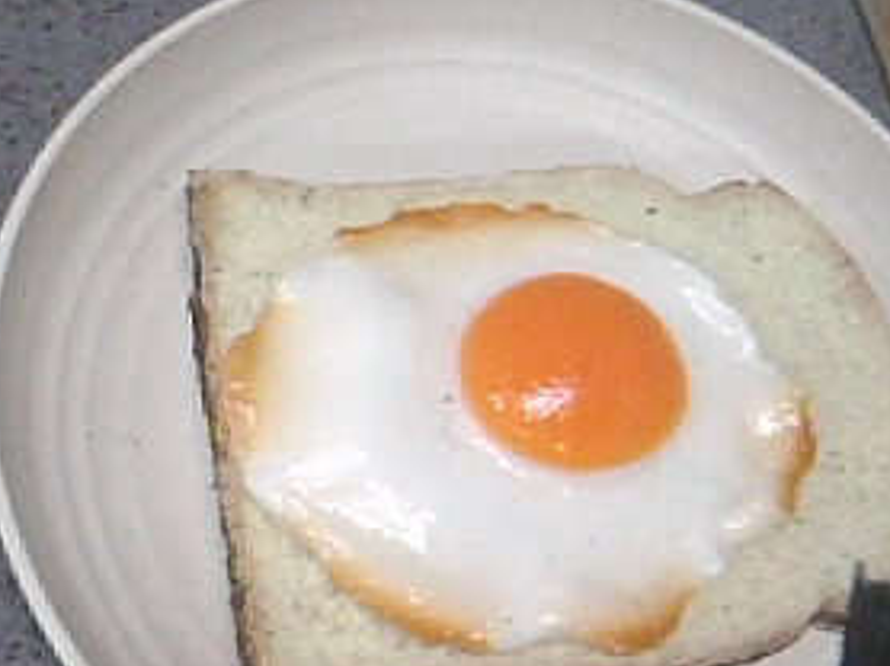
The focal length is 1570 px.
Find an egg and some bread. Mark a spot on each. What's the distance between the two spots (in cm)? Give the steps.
Egg: at (513, 414), depth ≈ 27.9 cm
Bread: at (328, 664), depth ≈ 26.2 cm
Offset across the image ≈ 5.2 cm
Depth offset = 27.9 − 26.2 = 1.7 cm
Total distance = √(offset across the image² + depth offset²) = √(5.2² + 1.7²) = 5.5 cm
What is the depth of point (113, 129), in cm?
30.4
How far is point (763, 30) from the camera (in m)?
0.37
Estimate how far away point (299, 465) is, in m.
0.27
